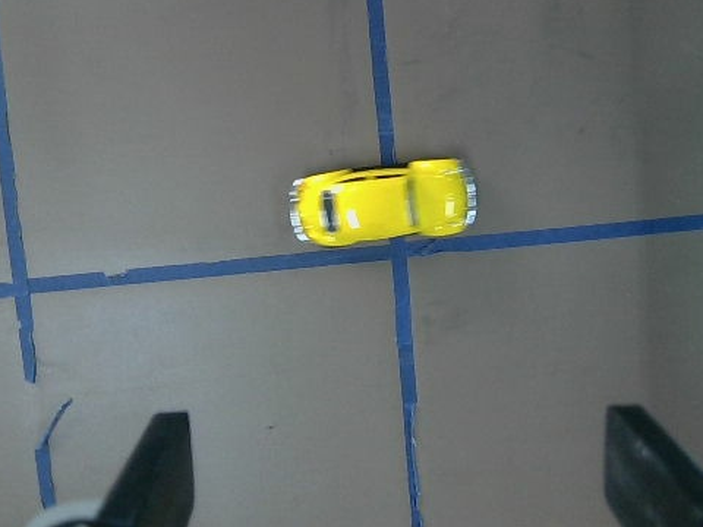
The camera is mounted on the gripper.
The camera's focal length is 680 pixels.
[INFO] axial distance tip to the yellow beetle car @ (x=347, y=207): 251 millimeters
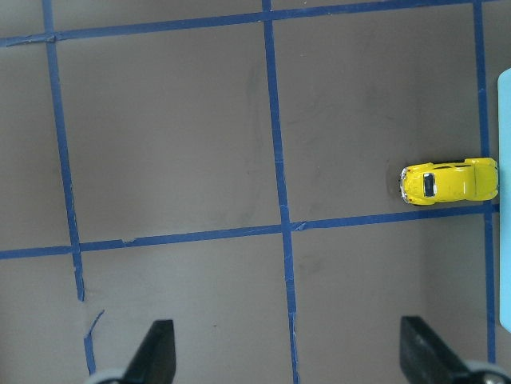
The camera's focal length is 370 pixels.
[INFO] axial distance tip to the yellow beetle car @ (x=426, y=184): 241 millimeters
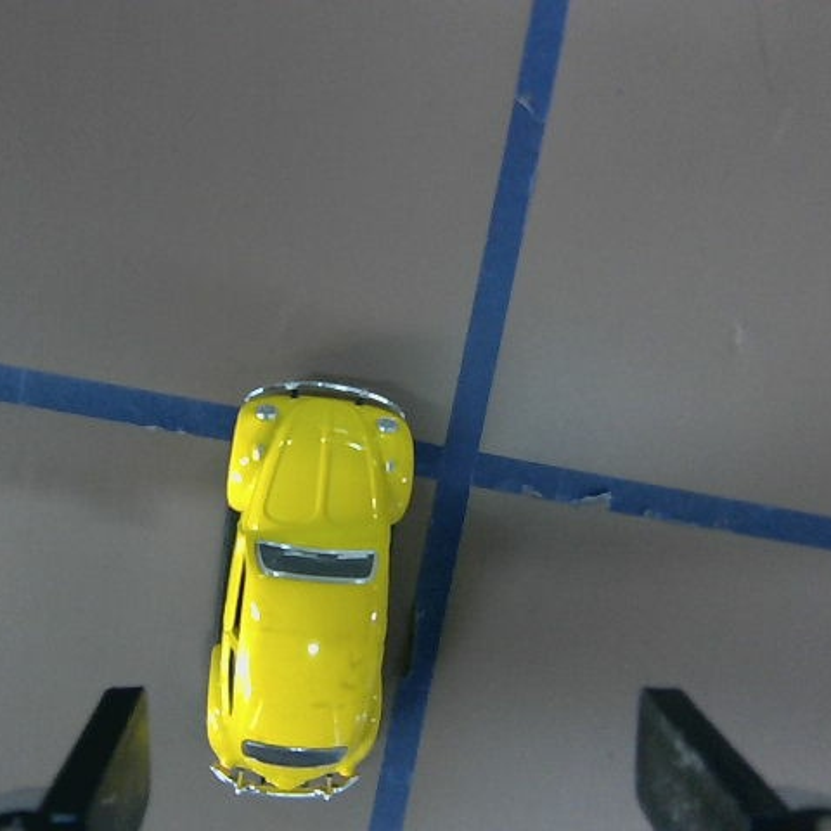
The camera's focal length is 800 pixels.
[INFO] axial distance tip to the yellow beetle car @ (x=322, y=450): 39 millimeters
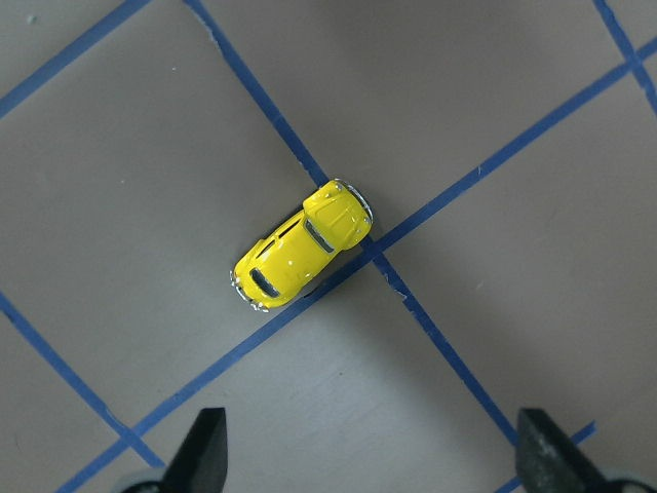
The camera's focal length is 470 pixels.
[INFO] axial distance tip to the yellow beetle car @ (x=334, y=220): 159 millimeters
